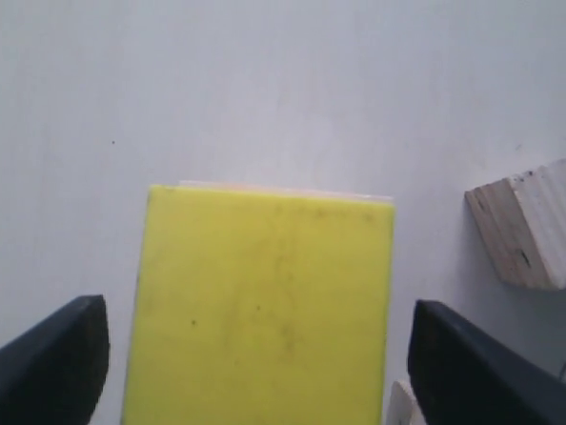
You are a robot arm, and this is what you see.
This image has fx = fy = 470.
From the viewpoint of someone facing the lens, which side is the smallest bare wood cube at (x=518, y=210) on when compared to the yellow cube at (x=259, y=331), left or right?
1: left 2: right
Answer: 1
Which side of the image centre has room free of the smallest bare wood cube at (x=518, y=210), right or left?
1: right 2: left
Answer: 2
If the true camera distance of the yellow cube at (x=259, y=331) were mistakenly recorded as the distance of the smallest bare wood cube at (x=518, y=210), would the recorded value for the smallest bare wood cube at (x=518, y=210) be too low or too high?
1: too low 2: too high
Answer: 1
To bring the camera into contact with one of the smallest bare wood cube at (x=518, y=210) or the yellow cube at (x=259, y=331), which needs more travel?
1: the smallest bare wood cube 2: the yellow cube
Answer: 1
